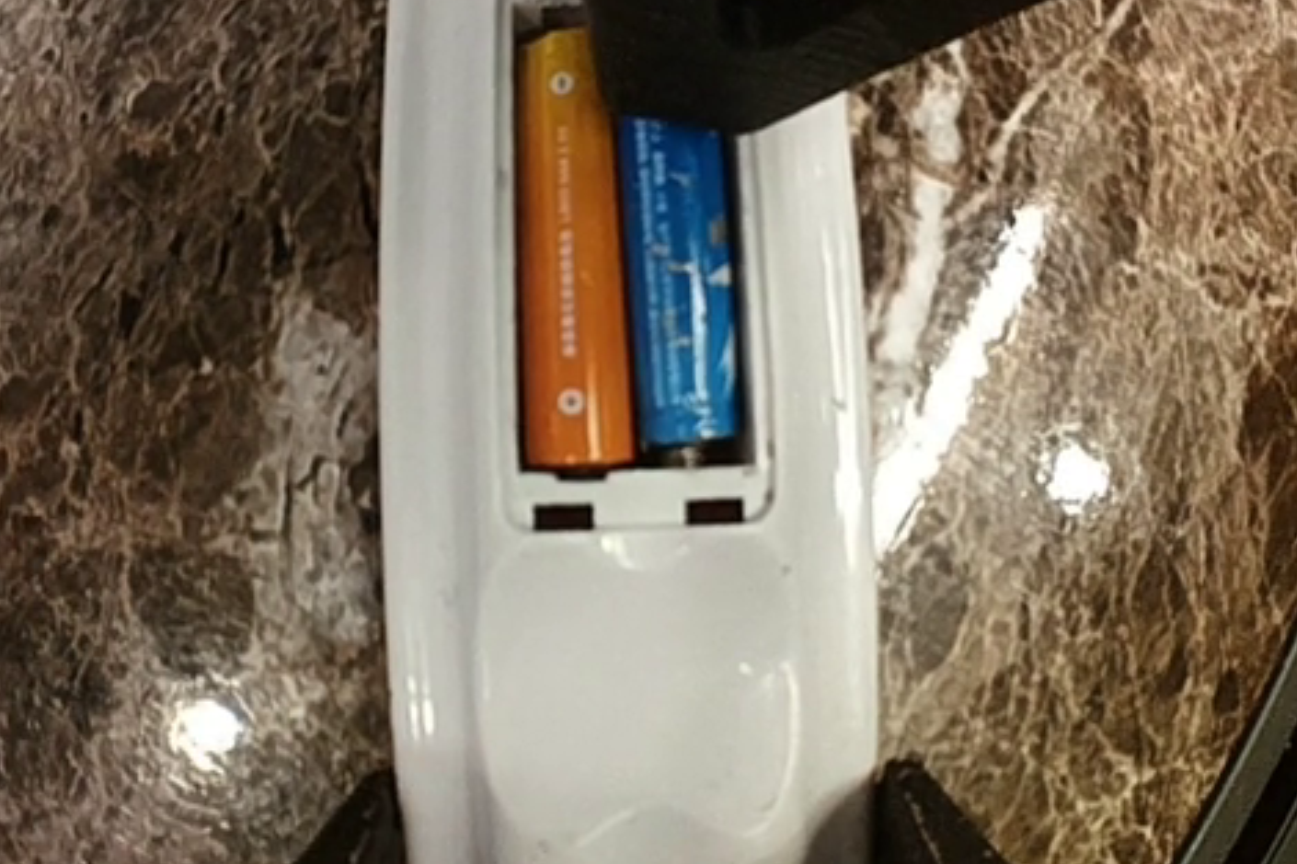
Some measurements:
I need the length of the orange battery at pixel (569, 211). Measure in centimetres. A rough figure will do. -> 4
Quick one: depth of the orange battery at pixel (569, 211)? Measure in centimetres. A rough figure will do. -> 9
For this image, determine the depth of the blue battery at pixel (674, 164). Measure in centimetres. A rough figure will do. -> 9
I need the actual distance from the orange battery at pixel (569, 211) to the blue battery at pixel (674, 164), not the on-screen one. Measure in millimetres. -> 11
